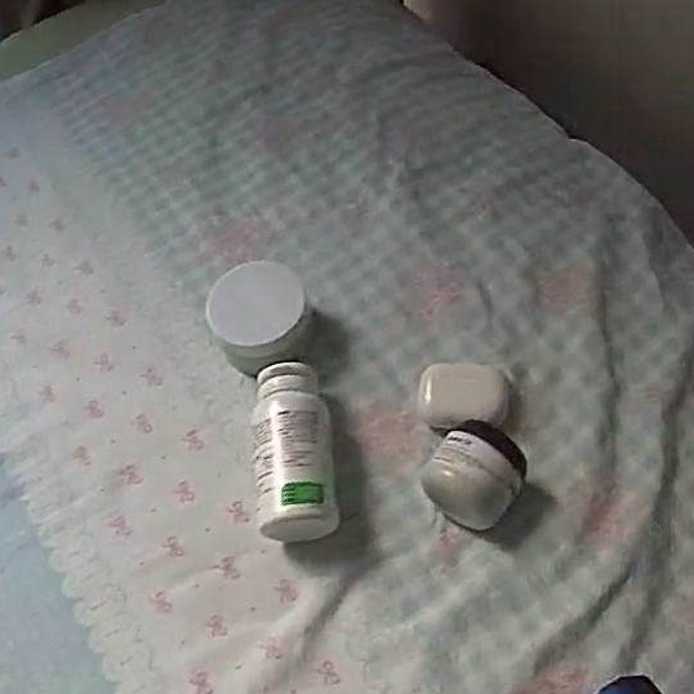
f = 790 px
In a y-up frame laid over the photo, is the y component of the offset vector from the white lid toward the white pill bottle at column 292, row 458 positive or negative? negative
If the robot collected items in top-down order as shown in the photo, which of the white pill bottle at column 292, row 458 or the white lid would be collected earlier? the white lid
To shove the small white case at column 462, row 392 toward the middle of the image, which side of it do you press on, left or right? right
